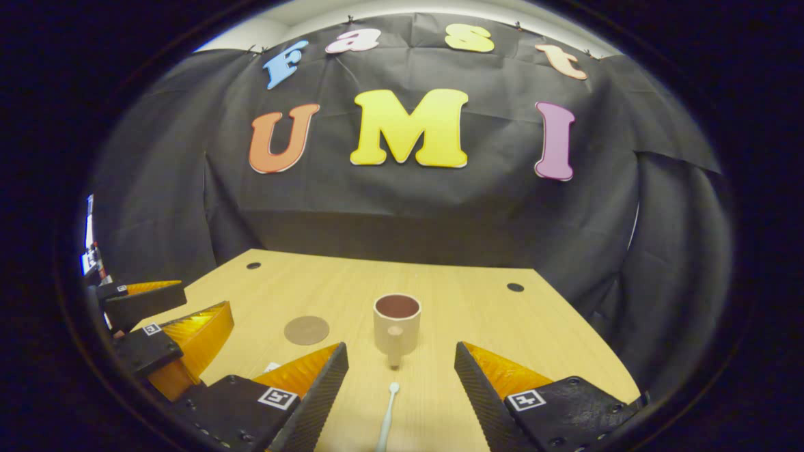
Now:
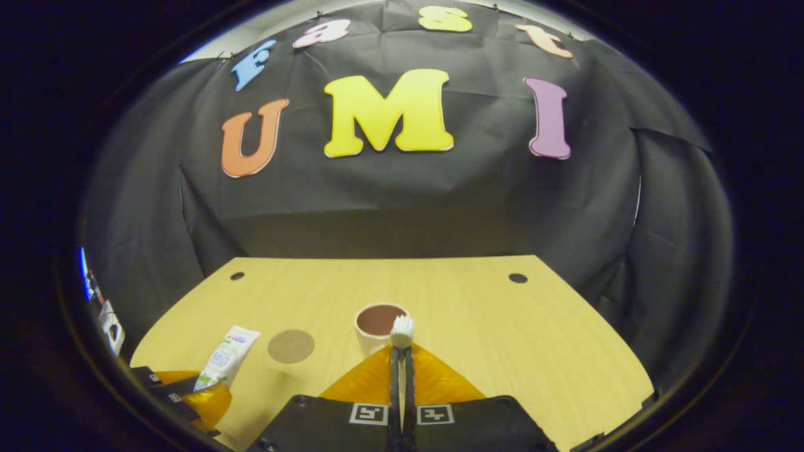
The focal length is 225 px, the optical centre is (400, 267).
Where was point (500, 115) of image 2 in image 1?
[511, 138]
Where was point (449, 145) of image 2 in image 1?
[463, 163]
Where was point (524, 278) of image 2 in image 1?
[522, 288]
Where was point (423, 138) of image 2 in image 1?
[440, 155]
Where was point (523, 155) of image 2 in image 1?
[528, 176]
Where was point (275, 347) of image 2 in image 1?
[291, 331]
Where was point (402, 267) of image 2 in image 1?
[410, 271]
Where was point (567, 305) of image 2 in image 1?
[557, 313]
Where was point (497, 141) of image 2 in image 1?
[506, 162]
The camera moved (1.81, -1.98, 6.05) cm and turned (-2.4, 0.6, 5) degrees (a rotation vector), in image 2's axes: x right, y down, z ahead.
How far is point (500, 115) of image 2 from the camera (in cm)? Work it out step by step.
Match in image 1: (511, 138)
Lens distortion: too large to triangulate
Depth: about 41.6 cm
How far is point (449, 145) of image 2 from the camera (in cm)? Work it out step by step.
Match in image 1: (463, 163)
Lens distortion: too large to triangulate
Depth: about 48.2 cm
